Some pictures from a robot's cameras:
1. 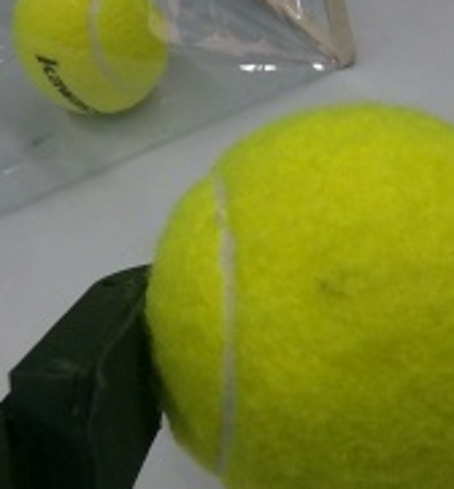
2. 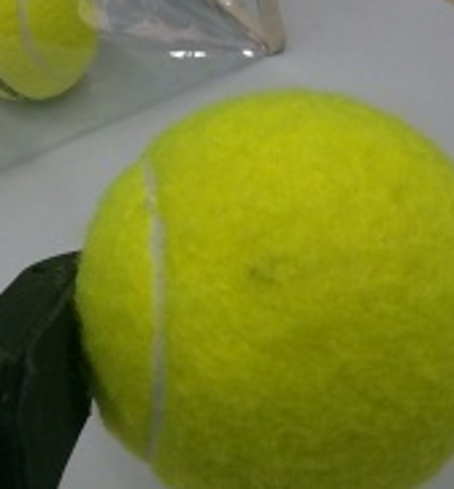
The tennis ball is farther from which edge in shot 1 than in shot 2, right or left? Left.
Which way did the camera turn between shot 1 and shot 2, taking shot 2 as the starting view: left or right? Left.
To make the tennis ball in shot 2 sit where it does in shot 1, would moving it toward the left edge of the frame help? No.
